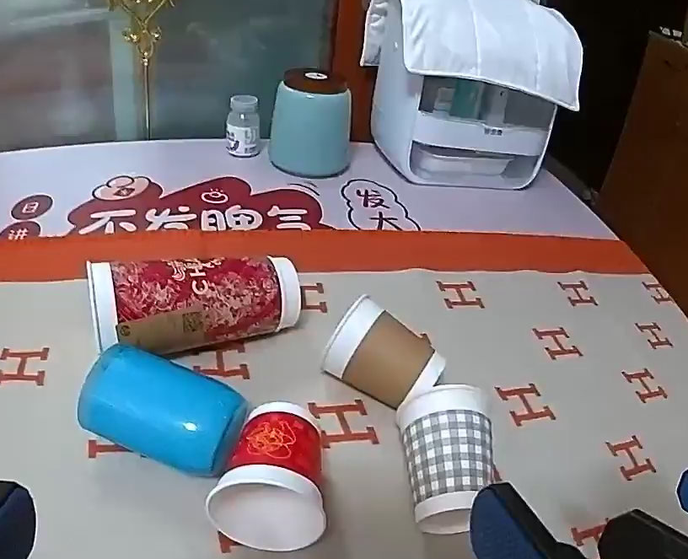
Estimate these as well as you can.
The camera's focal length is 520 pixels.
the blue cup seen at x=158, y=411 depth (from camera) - 314 mm
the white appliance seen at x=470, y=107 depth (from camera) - 726 mm
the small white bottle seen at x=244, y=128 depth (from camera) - 732 mm
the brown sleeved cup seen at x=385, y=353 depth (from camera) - 392 mm
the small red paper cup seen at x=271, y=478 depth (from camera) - 276 mm
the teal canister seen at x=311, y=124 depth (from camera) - 680 mm
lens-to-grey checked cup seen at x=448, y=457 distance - 321 mm
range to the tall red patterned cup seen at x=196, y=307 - 391 mm
